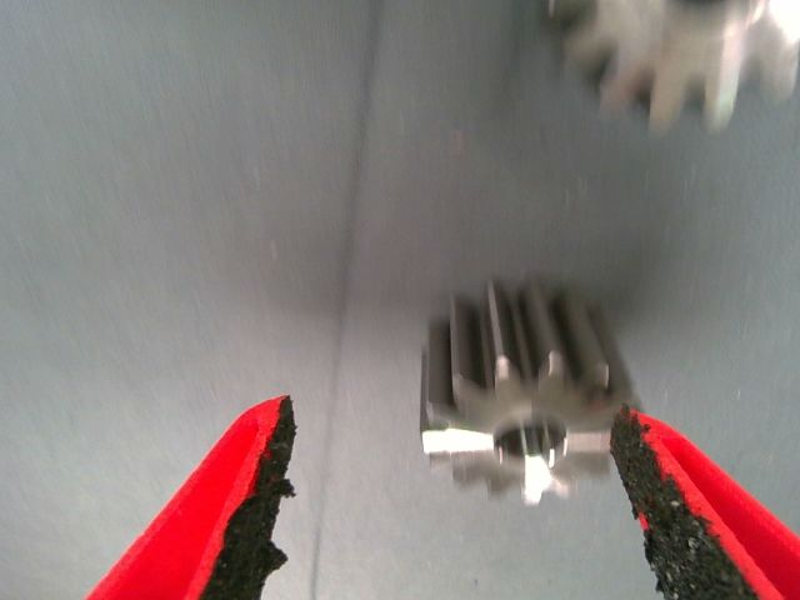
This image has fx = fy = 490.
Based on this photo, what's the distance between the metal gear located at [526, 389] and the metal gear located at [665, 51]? 7.0 centimeters.
